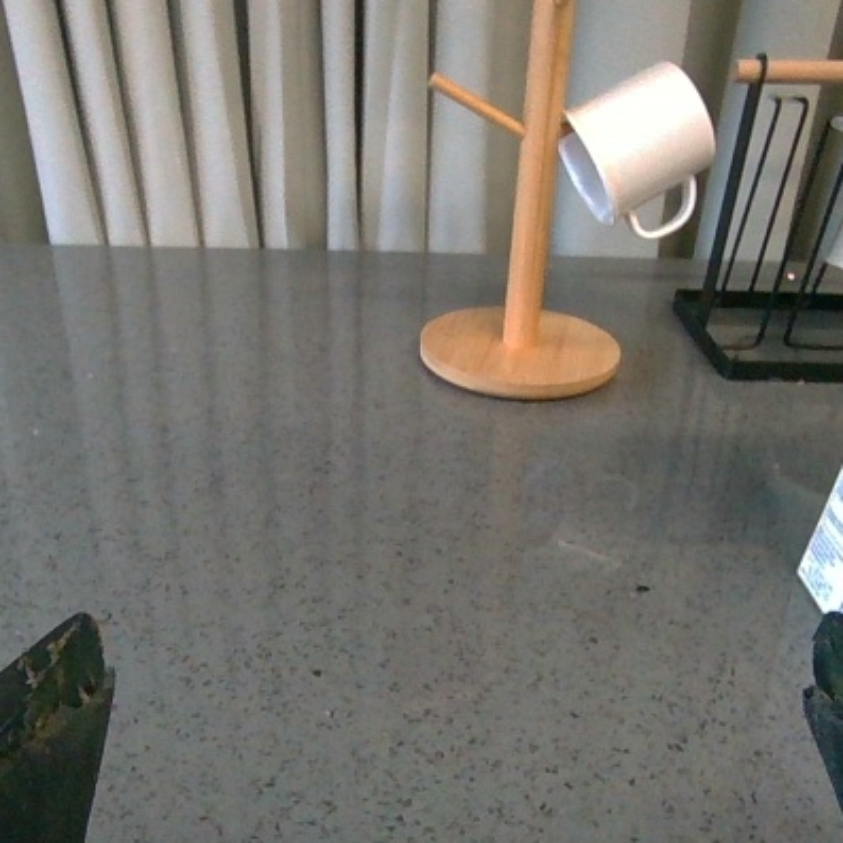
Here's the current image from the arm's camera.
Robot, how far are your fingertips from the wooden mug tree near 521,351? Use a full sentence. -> Distance from the claw tips to the wooden mug tree near 521,351 is estimated at 44.7 cm.
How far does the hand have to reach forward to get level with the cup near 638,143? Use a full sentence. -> The fingertips would draw level with the cup near 638,143 after a forward move of 40.2 cm.
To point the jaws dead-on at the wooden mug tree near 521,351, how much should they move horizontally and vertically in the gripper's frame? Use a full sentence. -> To line the gripper up with the wooden mug tree near 521,351 in its own frame, it should move 8.8 cm to the right and 14.4 cm down.
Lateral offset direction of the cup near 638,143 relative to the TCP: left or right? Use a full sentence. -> Horizontally, the cup near 638,143 is offset from the gripper to the right.
